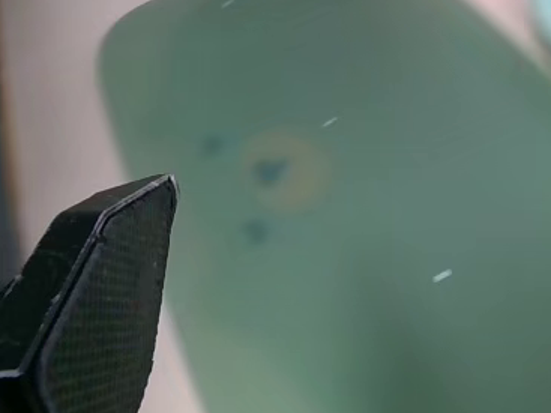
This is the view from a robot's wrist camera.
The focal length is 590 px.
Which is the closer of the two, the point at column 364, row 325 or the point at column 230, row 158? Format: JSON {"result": "point at column 364, row 325"}
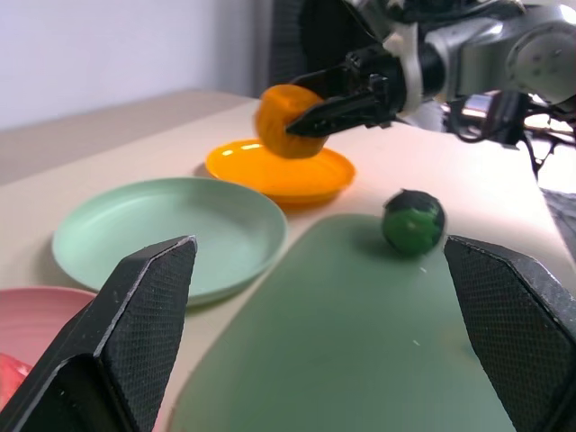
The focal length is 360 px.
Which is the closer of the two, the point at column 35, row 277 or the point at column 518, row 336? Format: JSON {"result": "point at column 518, row 336"}
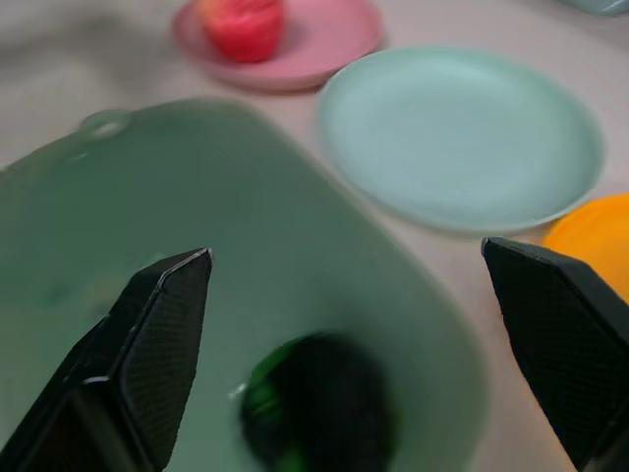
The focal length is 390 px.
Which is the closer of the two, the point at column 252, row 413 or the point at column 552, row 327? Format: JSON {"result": "point at column 552, row 327"}
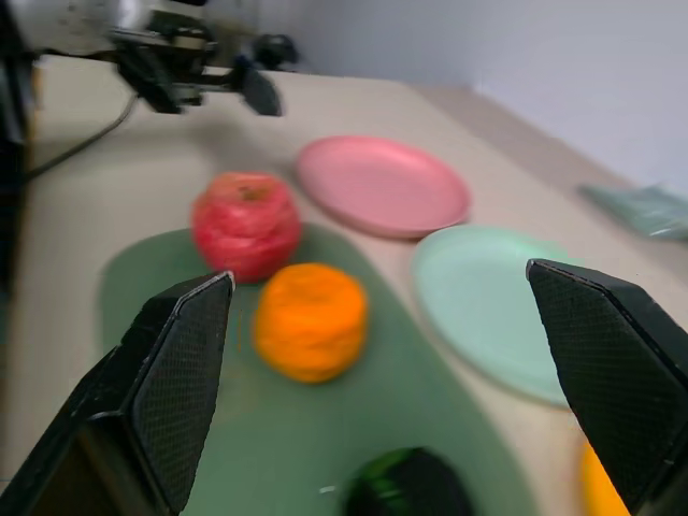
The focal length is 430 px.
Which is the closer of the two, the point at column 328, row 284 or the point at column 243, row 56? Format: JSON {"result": "point at column 328, row 284"}
